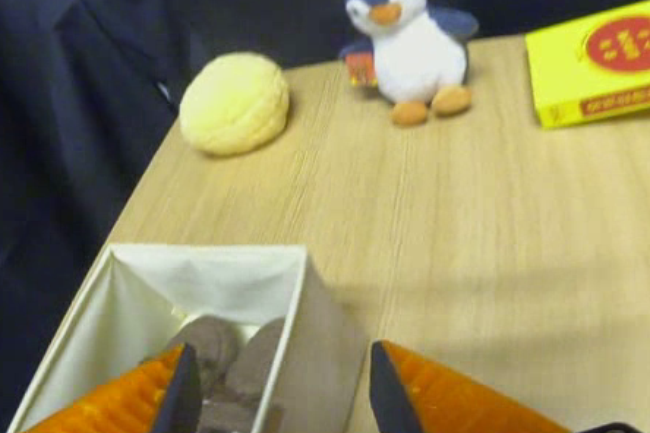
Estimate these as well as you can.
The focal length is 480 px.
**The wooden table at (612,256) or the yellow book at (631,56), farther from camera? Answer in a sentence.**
Between the wooden table at (612,256) and the yellow book at (631,56), the object deeper in the scene is the yellow book.

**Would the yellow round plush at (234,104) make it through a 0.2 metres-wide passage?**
Yep.

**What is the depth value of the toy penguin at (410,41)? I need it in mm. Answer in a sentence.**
The distance from the camera to the toy penguin at (410,41) is 550 millimetres.

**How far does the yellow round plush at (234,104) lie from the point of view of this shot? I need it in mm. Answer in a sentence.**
The yellow round plush at (234,104) appears at a camera distance of 639 millimetres.

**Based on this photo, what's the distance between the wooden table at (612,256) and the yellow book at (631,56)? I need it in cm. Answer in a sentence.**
The estimated distance from the yellow book at (631,56) to the wooden table at (612,256) is 26.6 centimetres.

